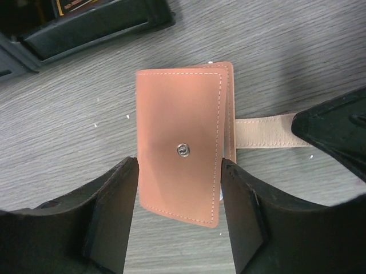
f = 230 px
Find the depth of the card holder at [180, 145]. I need it in mm.
Around 149 mm.
Tell me the distance from the viewpoint to pixel [268, 147]. I need it in mm.
Around 163 mm.
how about pixel [134, 158], is it farther than 80 mm from the camera
Write 1 for yes and 0 for no.
1
Depth reading at pixel [160, 223] (mm)?
Around 198 mm.
Guess how far pixel [161, 45] is from the lens. I need it in mm.
Around 173 mm.
Need to know the nearer one: pixel [239, 139] or pixel [320, 107].
Pixel [320, 107].
depth of pixel [291, 92]
I need it in mm.
Around 152 mm.
